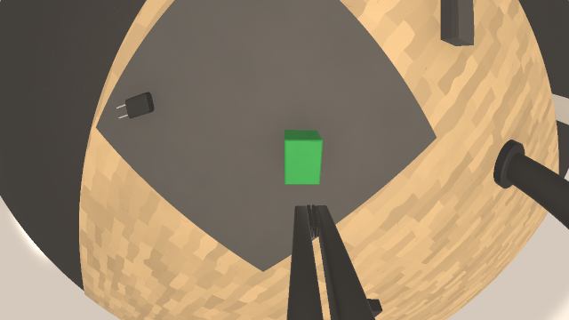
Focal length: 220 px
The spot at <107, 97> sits 21 cm from the camera.
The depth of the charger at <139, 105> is 20 cm.
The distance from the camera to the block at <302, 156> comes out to 20 cm.
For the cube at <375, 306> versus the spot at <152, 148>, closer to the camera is the spot at <152, 148>.
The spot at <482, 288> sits 43 cm from the camera.
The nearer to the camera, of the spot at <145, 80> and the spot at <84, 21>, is the spot at <145, 80>.
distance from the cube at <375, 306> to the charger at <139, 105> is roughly 52 cm
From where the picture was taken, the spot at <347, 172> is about 25 cm away.
